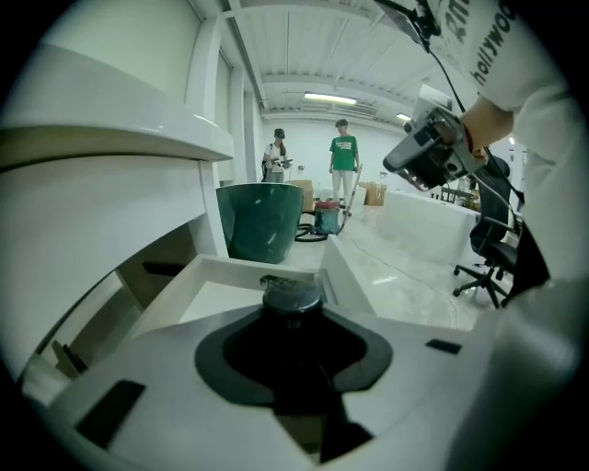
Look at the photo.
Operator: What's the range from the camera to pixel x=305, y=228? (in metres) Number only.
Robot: 1.89
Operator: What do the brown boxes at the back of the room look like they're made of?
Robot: They look like they're made of cardboard.
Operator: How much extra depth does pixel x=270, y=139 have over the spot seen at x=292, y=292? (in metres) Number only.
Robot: 3.39
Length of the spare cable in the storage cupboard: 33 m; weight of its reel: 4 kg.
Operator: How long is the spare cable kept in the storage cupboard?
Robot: The spare cable is 33 m long.
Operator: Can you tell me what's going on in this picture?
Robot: A fisheye view from a gripper looks over an open white drawer into a bright white room, where two people stand in the background and someone on the right holds a handheld device.
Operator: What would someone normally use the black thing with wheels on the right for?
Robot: It's an office chair, normally used for sitting at a desk.
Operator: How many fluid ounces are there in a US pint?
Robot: There are 16 US fluid ounces in a US pint.
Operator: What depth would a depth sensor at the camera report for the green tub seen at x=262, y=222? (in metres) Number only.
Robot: 0.77
